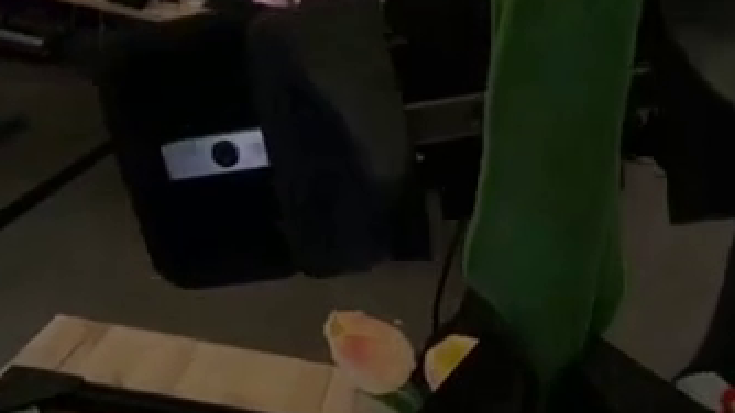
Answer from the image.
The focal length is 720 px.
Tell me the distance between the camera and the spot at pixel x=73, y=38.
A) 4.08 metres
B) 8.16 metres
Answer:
A
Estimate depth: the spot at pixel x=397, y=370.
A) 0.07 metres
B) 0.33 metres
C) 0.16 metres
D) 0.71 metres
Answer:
B
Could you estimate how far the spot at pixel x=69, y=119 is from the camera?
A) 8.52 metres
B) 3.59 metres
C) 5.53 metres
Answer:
B
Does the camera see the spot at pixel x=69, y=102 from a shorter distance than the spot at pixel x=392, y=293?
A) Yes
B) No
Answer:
B
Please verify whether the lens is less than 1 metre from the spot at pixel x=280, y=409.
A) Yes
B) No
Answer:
A
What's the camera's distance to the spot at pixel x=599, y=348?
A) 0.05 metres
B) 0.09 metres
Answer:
B
